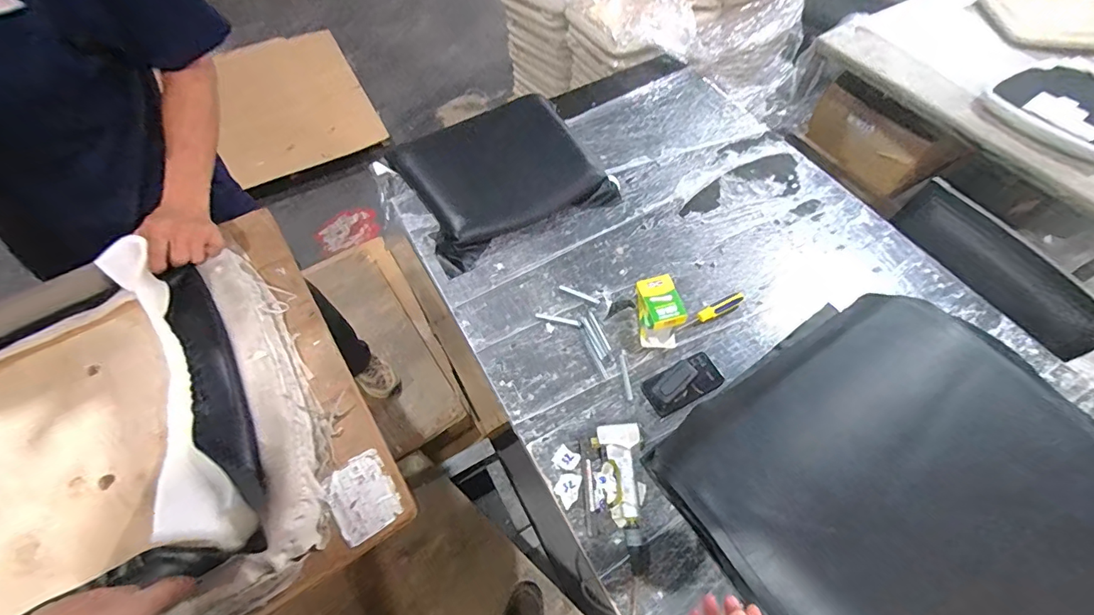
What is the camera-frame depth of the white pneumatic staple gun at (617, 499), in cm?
85.8
